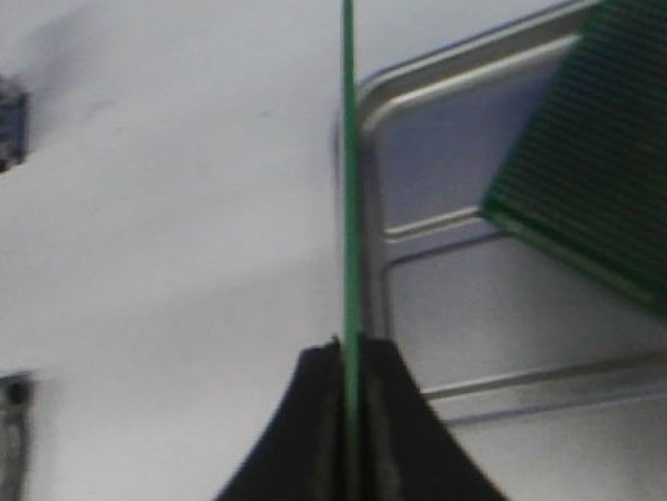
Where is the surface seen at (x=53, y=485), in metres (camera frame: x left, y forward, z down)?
(0.091, 0.275, 0.076)

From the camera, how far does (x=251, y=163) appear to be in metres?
0.266

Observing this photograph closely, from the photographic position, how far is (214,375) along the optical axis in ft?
0.829

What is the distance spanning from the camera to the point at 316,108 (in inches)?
10.16

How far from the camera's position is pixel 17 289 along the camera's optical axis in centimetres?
30.8

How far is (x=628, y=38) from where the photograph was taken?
203 mm

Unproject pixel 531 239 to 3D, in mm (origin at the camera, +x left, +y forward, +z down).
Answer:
(-50, 207, -3)

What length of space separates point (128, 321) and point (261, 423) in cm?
6.5

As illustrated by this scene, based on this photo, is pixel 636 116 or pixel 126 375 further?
pixel 126 375

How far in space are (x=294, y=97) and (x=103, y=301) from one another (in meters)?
0.097

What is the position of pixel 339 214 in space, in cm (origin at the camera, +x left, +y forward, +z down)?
(-0.2, 24.4, -1.1)

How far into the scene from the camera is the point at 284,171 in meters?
0.258

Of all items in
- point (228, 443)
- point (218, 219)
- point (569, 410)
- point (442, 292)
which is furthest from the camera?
point (218, 219)

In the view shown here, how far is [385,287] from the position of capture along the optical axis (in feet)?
0.743

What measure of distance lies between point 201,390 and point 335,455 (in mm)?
172

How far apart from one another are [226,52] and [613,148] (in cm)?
14.3

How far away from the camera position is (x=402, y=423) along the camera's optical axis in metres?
0.091

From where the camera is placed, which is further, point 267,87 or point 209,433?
point 267,87

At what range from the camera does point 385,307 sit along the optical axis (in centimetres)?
22.5

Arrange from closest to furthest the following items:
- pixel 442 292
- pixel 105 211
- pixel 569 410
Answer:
pixel 569 410 < pixel 442 292 < pixel 105 211

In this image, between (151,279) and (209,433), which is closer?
(209,433)

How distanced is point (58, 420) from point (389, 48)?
16.4cm

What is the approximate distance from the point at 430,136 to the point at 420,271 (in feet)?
0.128
